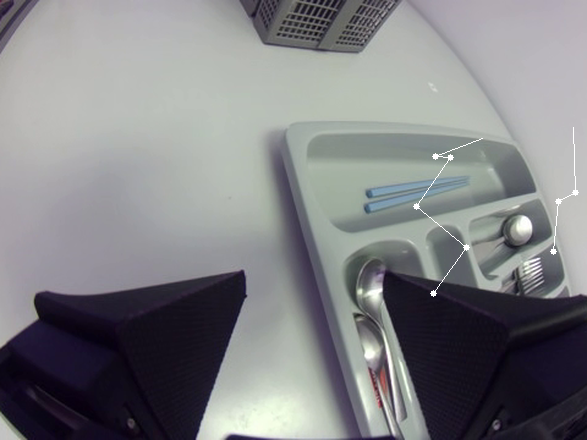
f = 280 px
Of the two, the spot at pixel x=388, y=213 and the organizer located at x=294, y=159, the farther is the spot at pixel x=388, y=213.
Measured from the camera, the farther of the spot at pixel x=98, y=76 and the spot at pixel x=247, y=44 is the spot at pixel x=247, y=44.
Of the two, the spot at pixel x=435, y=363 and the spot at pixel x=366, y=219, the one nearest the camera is the spot at pixel x=435, y=363.
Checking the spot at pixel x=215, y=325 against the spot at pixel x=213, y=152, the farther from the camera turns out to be the spot at pixel x=213, y=152.
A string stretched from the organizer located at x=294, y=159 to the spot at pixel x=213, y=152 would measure 6.1 centimeters.
